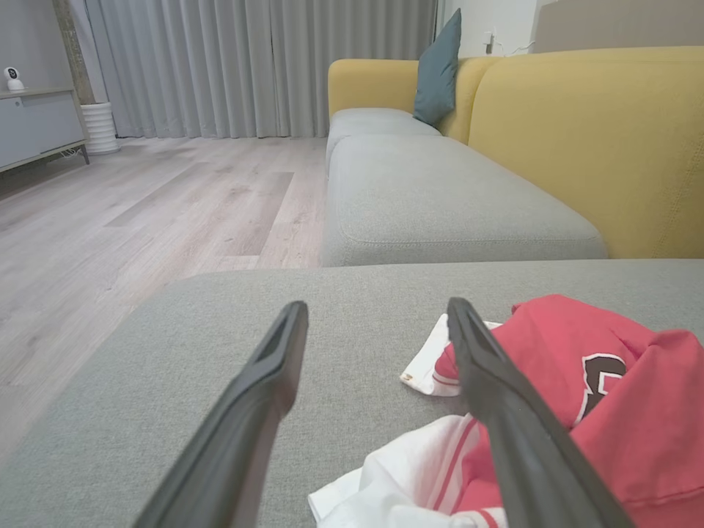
closer: the spot at pixel (569, 207) or the garment at (639, 410): The garment at (639, 410)
estimated depth of the spot at pixel (130, 254): 138 centimeters
camera-nearest of the spot at pixel (638, 191) and the spot at pixel (298, 42): The spot at pixel (638, 191)
the spot at pixel (108, 91) depth from viewpoint: 348 centimeters
the spot at pixel (427, 256) distance to camera: 66 centimeters
